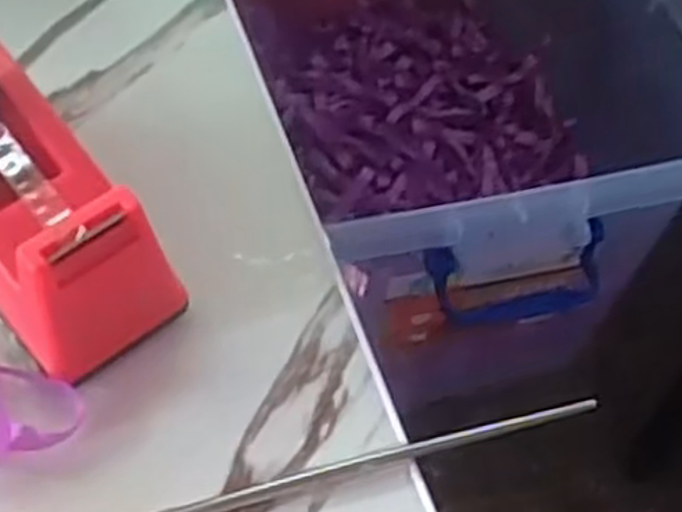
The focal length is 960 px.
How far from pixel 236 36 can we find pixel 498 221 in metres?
0.19

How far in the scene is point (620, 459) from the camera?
1054 mm

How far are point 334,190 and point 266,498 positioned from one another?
41.7cm

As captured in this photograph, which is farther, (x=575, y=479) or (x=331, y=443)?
(x=575, y=479)

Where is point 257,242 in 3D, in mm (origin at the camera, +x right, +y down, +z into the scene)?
(-35, -6, 400)

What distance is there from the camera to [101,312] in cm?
33.9

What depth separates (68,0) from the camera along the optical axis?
488 mm

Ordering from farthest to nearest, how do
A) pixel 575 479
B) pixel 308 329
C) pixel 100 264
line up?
pixel 575 479 > pixel 308 329 > pixel 100 264

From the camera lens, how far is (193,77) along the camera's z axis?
1.481ft

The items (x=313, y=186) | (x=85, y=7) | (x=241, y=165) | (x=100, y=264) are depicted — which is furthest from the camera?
(x=313, y=186)

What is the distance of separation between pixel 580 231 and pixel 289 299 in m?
0.24

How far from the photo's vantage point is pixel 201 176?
41.8 cm

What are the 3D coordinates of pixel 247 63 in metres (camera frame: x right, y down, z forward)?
(-0.044, -0.090, 0.457)

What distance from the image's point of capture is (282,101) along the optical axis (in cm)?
78.7

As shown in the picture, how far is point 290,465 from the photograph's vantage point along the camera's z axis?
33.9cm

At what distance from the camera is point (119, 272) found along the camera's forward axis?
1.097 feet

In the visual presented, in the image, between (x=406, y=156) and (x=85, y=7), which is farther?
(x=406, y=156)

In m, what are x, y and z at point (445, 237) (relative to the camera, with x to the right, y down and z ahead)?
(0.059, -0.010, 0.556)

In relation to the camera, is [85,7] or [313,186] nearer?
[85,7]

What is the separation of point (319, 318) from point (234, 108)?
118 mm

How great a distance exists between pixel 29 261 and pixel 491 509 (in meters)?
0.85

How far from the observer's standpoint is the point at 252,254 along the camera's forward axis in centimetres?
39.6
